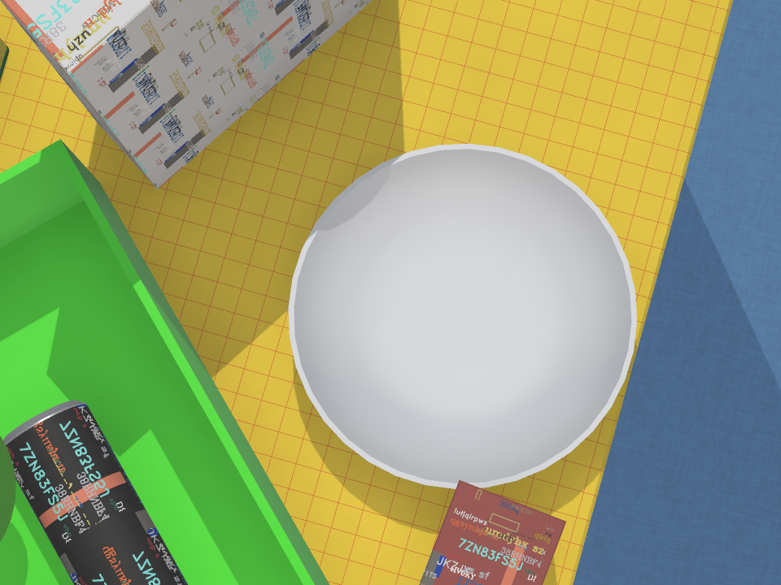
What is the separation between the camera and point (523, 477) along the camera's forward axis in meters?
1.114

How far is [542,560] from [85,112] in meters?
0.396

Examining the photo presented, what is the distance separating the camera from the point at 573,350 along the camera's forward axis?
3.781 feet

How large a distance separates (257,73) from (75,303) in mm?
168

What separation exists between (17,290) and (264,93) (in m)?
0.179

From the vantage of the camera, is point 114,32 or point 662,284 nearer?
point 114,32

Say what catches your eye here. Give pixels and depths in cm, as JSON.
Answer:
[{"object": "bowl", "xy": [462, 316], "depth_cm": 116.5}]

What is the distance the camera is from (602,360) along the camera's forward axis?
1.138 meters

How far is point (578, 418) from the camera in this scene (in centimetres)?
113.0

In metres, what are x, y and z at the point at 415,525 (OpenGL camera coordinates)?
(0.014, -0.130, -1.154)

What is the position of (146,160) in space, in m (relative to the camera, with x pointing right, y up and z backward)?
(-0.131, 0.071, -1.117)

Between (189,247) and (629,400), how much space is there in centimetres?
97.0

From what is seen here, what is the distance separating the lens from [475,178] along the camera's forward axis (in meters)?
1.155

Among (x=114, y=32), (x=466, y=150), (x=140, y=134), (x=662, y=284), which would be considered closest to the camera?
(x=114, y=32)

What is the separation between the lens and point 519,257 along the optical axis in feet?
3.831

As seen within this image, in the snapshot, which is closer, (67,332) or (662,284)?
(67,332)

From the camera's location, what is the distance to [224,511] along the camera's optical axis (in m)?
1.155

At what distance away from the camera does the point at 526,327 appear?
1163 mm
